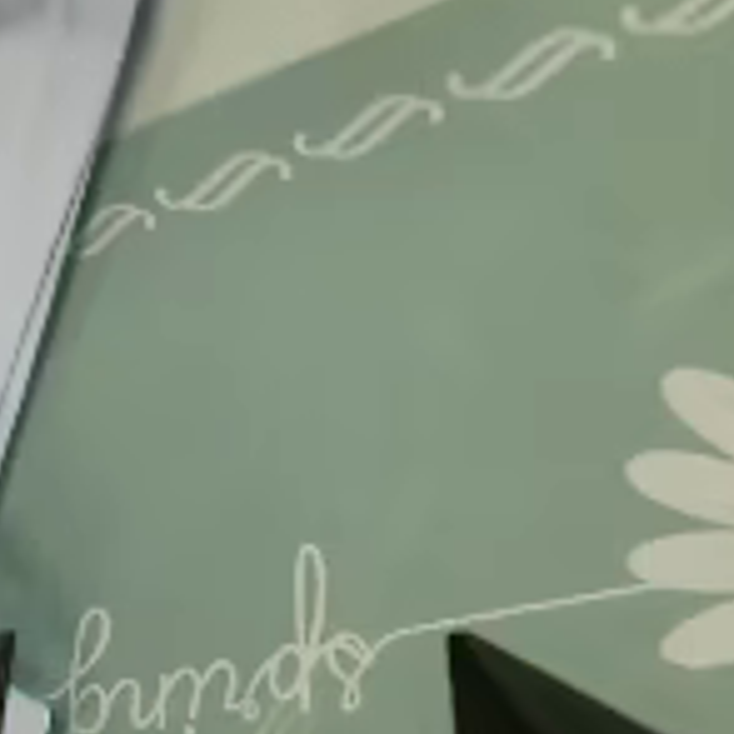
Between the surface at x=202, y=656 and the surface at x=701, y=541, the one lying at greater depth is the surface at x=202, y=656.
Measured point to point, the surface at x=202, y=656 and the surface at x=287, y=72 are 15.6 cm apart.
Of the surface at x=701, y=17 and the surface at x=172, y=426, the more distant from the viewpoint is the surface at x=172, y=426.
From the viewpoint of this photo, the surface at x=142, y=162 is 27.6 cm away.
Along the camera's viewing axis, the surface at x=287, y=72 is 26.1 cm out.
